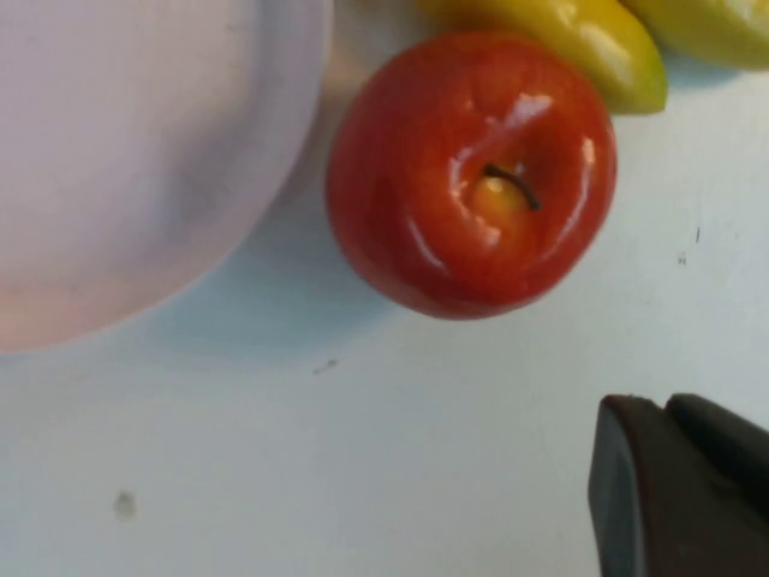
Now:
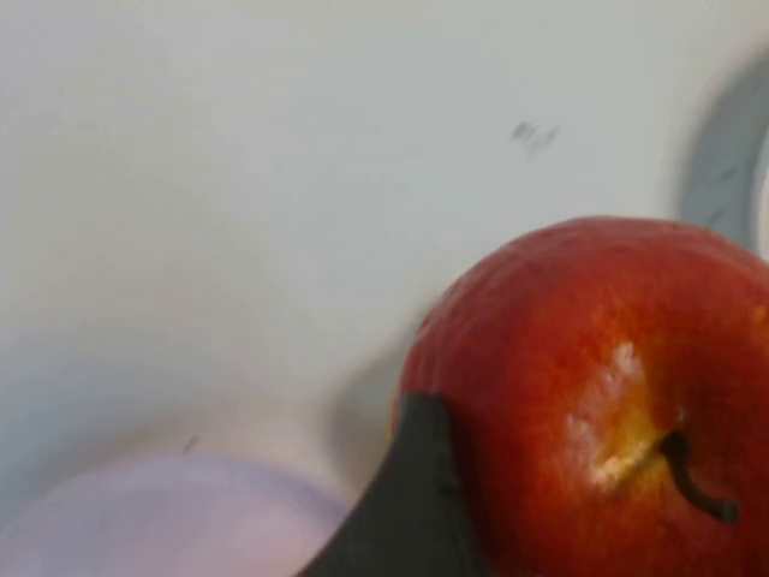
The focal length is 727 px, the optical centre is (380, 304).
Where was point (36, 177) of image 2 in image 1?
out of view
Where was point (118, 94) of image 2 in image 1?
out of view
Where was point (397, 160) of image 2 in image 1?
out of view
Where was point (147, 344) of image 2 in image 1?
out of view
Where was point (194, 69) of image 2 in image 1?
out of view
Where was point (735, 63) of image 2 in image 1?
out of view
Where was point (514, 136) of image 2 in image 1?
out of view
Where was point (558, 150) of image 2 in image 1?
out of view
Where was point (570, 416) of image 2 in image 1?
moved
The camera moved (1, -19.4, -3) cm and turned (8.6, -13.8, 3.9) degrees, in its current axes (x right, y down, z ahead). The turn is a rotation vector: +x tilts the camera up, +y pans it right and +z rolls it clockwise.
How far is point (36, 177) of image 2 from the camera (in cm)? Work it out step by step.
Same point in image 1: out of view, so can't triangulate
Depth ≈ 28.5 cm
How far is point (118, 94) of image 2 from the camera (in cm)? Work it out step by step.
Same point in image 1: out of view, so can't triangulate
Depth ≈ 28.6 cm
